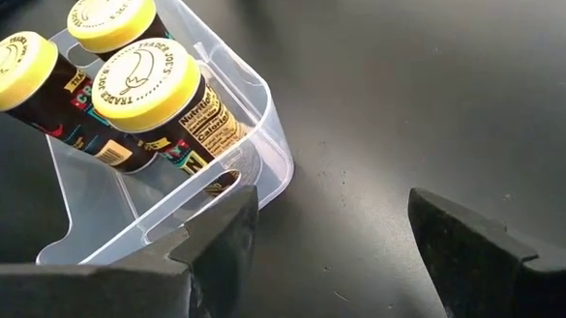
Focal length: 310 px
### The yellow-lidded jar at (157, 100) lands on which side, right or left, if the image is flipped side-to-side?
right

### Which side, left or right, should the arm veer to deliberately nudge the yellow-lidded jar?
left

### In a y-up frame laid over the photo, is the y component of the offset vector from the lid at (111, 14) toward the yellow-lidded jar negative or positive?
negative

### In the camera's view, shifting the gripper which way, right or left, would widen the sideways gap to the lid?
right

